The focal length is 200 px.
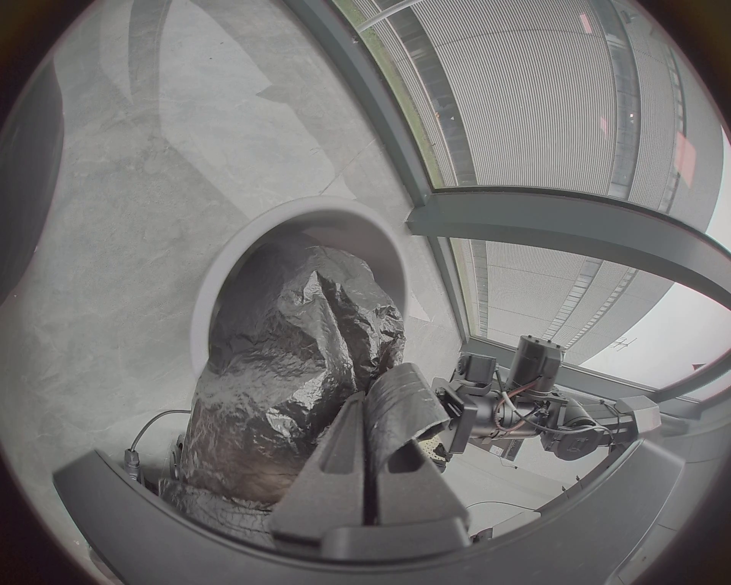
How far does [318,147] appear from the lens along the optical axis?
34.5 centimetres

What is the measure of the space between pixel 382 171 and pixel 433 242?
368 millimetres

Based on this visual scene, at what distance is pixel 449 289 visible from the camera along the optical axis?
1007mm

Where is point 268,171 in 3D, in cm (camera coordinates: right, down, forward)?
(-17.2, -21.7, 29.2)

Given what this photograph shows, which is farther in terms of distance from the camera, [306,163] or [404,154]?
[404,154]

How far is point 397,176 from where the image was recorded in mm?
542

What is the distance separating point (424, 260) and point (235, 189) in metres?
0.681

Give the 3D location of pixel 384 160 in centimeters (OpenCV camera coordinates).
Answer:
(5.2, -37.5, 48.8)

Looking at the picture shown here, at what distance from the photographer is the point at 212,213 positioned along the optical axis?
0.807 feet

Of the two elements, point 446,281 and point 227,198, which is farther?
point 446,281

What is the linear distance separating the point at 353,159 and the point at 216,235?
34.8 centimetres

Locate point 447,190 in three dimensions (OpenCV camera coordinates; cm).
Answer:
(27.4, -35.1, 58.9)

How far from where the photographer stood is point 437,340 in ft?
3.698

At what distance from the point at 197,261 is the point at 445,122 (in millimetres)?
654

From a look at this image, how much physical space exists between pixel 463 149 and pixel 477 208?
0.180 m

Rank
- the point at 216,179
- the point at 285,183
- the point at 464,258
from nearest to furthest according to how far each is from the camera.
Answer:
the point at 216,179, the point at 285,183, the point at 464,258

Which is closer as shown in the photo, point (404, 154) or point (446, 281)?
point (404, 154)

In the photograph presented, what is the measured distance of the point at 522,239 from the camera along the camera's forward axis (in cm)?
42.1

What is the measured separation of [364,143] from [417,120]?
18.7cm

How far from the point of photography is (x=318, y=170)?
36.1 centimetres

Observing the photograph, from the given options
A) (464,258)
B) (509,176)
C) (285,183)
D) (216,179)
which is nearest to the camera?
(216,179)

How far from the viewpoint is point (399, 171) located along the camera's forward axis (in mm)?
533

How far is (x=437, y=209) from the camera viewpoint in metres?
0.570
